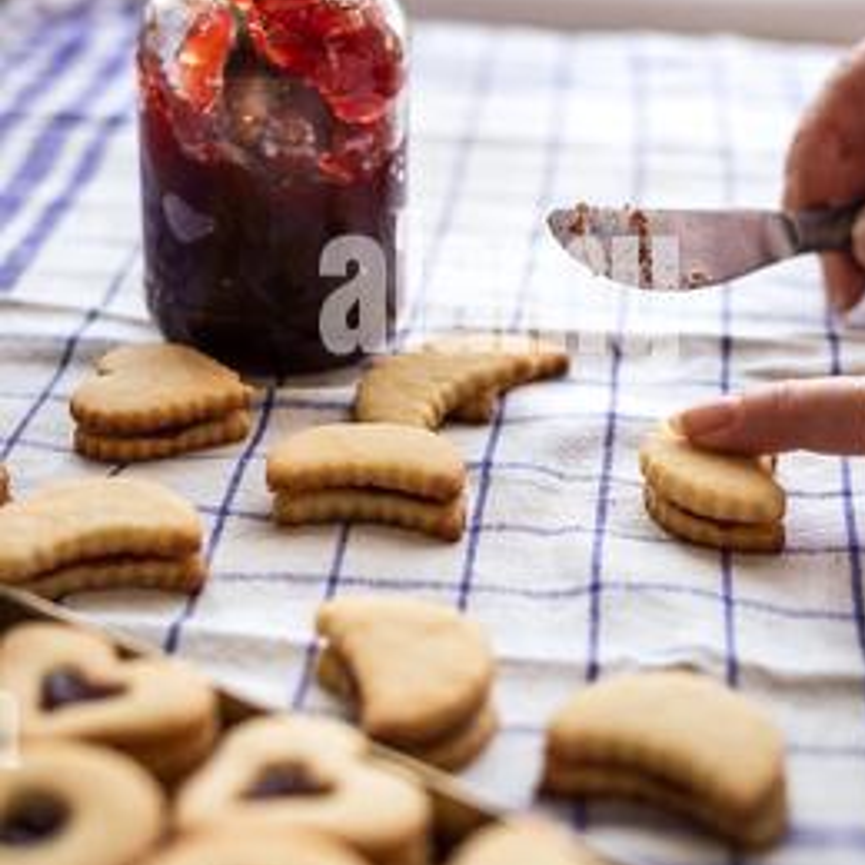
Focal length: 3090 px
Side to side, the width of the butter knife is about 2.0 centimeters.
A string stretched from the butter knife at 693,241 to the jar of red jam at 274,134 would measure 11.8 centimeters.
